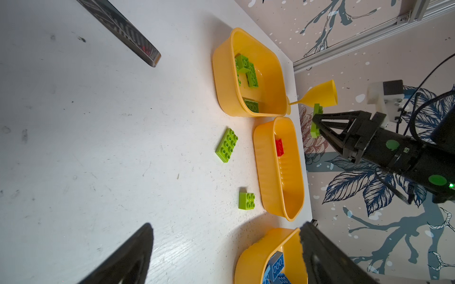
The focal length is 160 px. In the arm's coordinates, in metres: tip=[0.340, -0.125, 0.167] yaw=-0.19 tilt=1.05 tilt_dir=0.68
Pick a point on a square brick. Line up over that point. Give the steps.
Square brick: pixel (247, 200)
Spot straight below the gripper: (128, 207)
Offset right in the picture: about 0.221 m
Offset up in the picture: about -0.006 m, after correcting for the viewing angle (in raw pixels, the point is above the landing spot)
Picture right, in the arm's axes = (cos(yaw), sin(yaw)) = (cos(-0.19), sin(-0.19)) = (0.982, -0.189)
Picture up, in the arm's axes = (-sin(yaw), cos(yaw)) = (0.189, 0.982)
Move = offset right * picture right + offset up * picture up = 0.221 * (0.982, -0.189) + (-0.006) * (0.189, 0.982) = (0.216, -0.048) m
Goal = tip + move = (0.340, -0.125) + (0.216, -0.048) = (0.556, -0.173) m
Length of the move = sqrt(0.216^2 + (-0.048)^2) = 0.221 m
Lined up already (within 0.02 m)? 0.221 >= 0.02, so no
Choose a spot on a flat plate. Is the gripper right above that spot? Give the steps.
Flat plate: pixel (226, 144)
Spot straight below the gripper: (128, 207)
Offset right in the picture: about 0.164 m
Offset up in the picture: about 0.098 m
Picture right, in the arm's axes = (cos(yaw), sin(yaw)) = (cos(-0.19), sin(-0.19)) = (0.982, -0.189)
Picture up, in the arm's axes = (-sin(yaw), cos(yaw)) = (0.189, 0.982)
Move = offset right * picture right + offset up * picture up = 0.164 * (0.982, -0.189) + 0.098 * (0.189, 0.982) = (0.180, 0.065) m
Goal = tip + move = (0.340, -0.125) + (0.180, 0.065) = (0.520, -0.060) m
Length of the move = sqrt(0.180^2 + 0.065^2) = 0.191 m
Lined up (within 0.02 m)? 0.191 >= 0.02, so no
